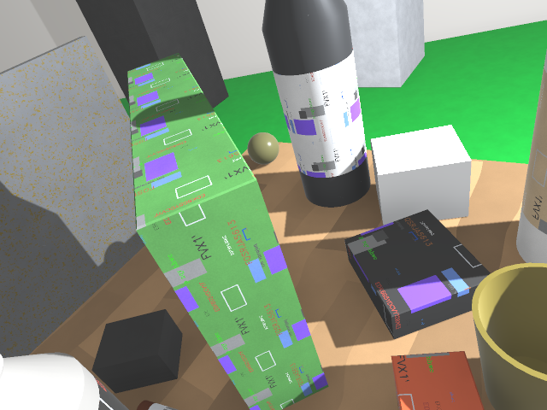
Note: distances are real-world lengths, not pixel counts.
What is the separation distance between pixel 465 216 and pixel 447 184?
4.3 cm

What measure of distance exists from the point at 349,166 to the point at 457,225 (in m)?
0.115

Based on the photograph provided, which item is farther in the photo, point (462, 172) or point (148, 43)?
point (148, 43)

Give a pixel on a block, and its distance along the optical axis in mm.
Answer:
[138, 352], 291 mm

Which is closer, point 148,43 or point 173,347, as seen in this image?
point 173,347

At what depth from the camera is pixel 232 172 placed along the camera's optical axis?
173 mm

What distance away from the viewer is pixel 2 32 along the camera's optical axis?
3245 mm

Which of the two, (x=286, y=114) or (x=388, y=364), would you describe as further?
(x=286, y=114)

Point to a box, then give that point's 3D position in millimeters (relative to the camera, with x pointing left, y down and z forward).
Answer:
[216, 238], at (25, 15, 174)

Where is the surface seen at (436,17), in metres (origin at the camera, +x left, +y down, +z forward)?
(-1.043, -1.201, 2.482)

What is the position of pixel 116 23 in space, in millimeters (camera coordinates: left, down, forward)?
(905, -1048, 2237)

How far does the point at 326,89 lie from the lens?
341 mm

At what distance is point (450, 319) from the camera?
0.286m

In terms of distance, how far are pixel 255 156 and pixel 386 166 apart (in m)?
0.205

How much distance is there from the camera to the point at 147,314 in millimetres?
319

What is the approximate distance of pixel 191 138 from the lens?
0.214 m

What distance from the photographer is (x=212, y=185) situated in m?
0.169

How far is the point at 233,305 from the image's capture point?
199mm

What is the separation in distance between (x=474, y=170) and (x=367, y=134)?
1.498m
